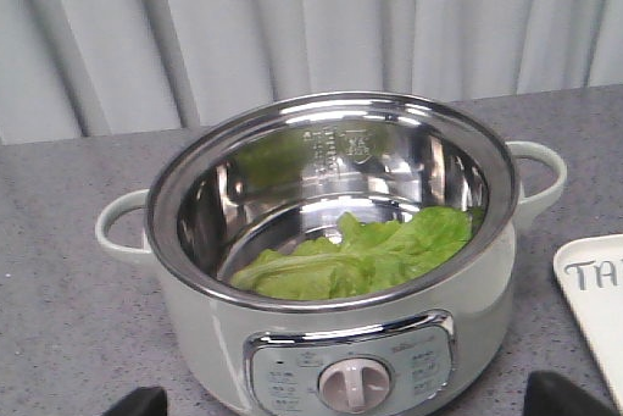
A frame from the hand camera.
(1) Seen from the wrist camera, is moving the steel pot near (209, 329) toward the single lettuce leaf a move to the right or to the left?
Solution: right
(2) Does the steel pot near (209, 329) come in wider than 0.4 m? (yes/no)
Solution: no
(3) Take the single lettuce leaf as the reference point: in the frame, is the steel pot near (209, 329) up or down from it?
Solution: down
